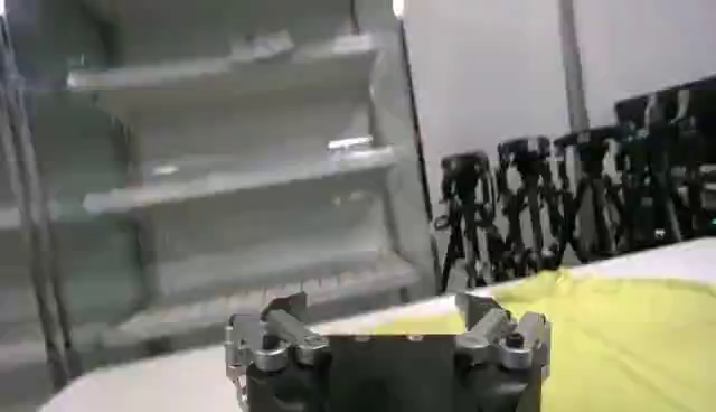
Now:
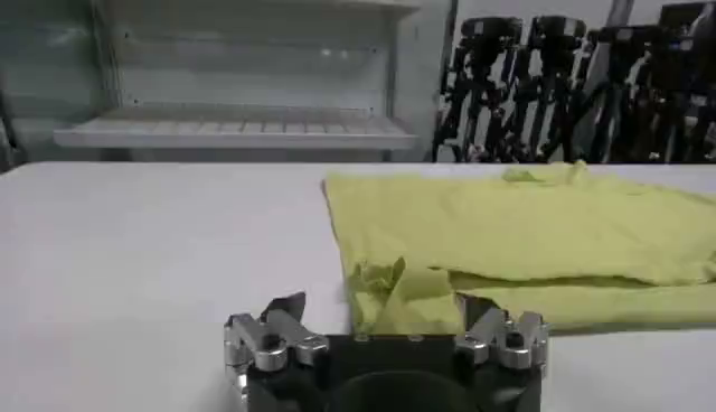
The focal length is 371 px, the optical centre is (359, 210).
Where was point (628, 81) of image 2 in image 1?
[604, 173]
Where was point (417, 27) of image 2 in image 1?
[400, 175]
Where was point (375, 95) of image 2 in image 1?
[380, 236]
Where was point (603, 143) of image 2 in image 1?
[606, 232]
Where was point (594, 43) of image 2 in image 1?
[562, 149]
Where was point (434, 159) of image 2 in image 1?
[444, 286]
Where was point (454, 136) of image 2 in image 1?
[463, 256]
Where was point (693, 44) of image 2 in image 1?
[649, 131]
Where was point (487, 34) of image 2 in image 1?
[461, 166]
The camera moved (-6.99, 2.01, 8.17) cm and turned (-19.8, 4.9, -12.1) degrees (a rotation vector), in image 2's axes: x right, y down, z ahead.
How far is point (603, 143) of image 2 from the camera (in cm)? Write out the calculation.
Same point in image 1: (606, 232)
Lens distortion: small
Without the rotation = (606, 232) rotated by (19.8, -4.9, 12.1) degrees = (570, 152)
Disparity in x = 570 − 603 = -33 px
Pixels from centre = 570 − 359 = 211 px
Depth = (focal length × move right − pixels from centre × move ahead) ÷ disparity = (371 × (-6.99) − 211 × 8.17) ÷ (-33) = (-2593.29 − 1723.87) ÷ (-33) = -4317.16 ÷ (-33) = 130.8 cm
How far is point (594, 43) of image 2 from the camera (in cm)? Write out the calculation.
Same point in image 1: (562, 149)
Lens distortion: small
Without the rotation = (562, 149) rotated by (19.8, -4.9, 12.1) degrees = (563, 57)
Disparity in x = 563 − 594 = -31 px
Pixels from centre = 563 − 359 = 204 px
Depth = (focal length × move right − pixels from centre × move ahead) ÷ disparity = (371 × (-6.99) − 204 × 8.17) ÷ (-31) = (-2593.29 − 1666.68) ÷ (-31) = -4259.97 ÷ (-31) = 137.4 cm
